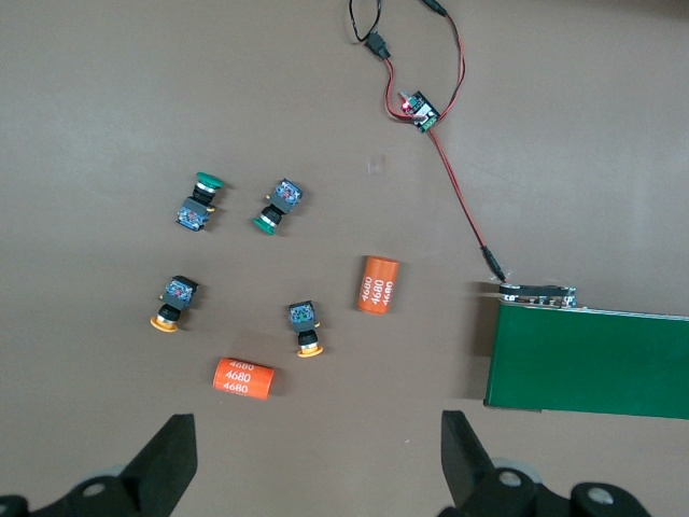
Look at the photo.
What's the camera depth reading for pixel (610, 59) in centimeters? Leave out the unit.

59.7

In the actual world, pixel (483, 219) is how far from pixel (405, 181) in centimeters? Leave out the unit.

13.2

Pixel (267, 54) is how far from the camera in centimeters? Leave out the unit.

58.2

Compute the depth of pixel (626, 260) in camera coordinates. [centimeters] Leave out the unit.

64.0

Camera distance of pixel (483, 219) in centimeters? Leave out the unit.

62.5

